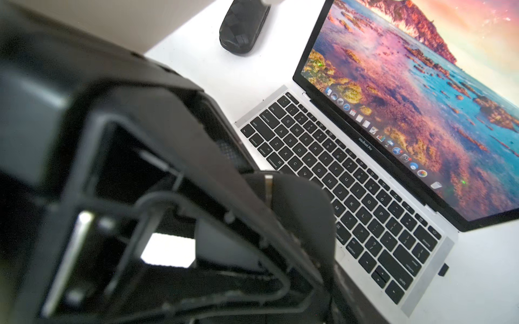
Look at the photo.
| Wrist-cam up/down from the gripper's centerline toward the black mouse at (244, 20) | up |
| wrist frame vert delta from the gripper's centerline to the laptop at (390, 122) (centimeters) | up: 2.6 |
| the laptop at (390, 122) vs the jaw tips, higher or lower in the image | higher |
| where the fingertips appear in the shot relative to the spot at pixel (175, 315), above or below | above |
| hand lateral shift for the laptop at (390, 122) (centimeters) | right: 16.2 |
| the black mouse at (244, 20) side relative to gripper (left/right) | left |
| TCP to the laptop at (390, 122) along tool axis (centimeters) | 16.6 |
